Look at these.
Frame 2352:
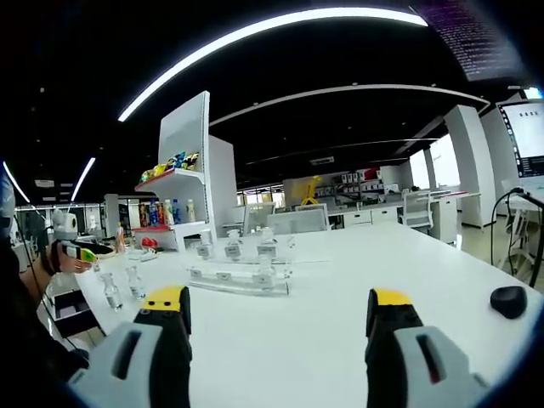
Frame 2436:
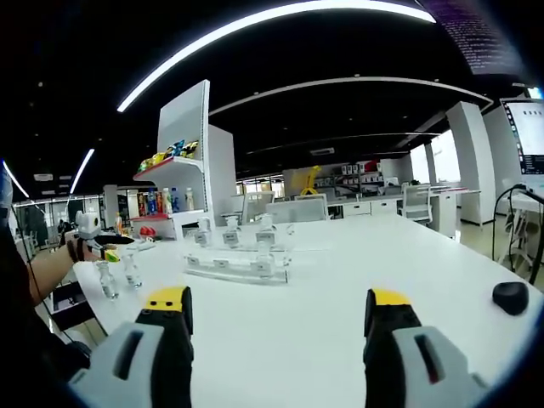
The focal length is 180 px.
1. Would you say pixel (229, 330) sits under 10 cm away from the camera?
no
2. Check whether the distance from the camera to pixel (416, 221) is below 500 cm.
yes
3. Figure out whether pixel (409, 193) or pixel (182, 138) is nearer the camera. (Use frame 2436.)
pixel (182, 138)
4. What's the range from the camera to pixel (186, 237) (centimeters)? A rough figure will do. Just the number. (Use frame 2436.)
106
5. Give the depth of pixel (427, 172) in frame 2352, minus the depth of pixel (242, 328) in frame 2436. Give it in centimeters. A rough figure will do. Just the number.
429
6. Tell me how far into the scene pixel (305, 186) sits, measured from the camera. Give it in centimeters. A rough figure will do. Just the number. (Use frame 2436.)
287
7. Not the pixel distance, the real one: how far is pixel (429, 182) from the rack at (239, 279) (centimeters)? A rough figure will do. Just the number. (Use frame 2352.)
668
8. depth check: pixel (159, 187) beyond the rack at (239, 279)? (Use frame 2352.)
yes
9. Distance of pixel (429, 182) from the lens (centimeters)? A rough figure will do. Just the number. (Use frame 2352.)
448
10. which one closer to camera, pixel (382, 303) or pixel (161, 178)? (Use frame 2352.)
pixel (382, 303)
